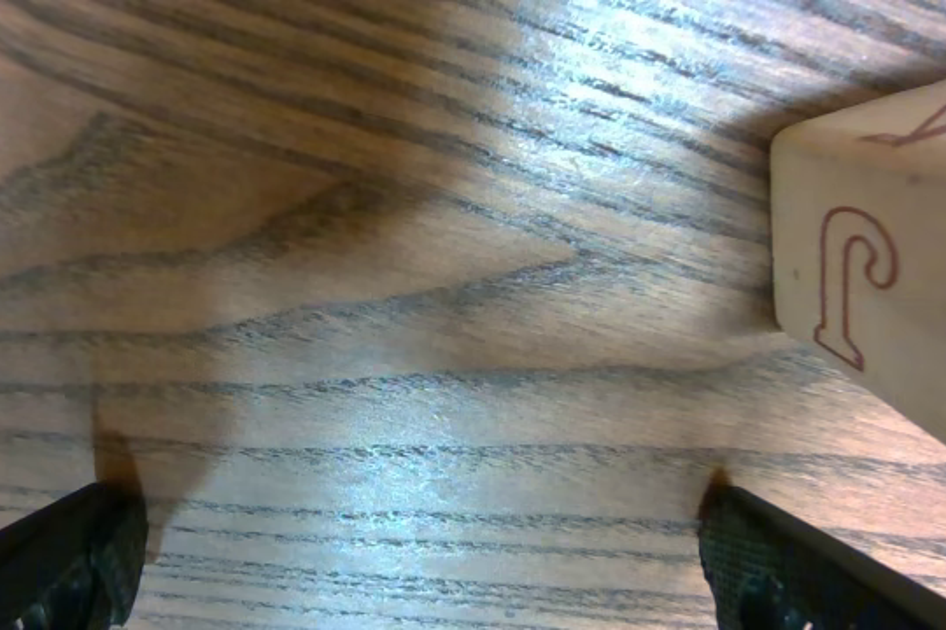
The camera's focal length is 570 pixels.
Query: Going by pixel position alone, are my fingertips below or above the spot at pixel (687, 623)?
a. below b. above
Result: b.
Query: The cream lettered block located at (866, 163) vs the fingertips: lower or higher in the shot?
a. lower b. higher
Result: b.
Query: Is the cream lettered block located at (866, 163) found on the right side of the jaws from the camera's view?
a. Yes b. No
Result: a.
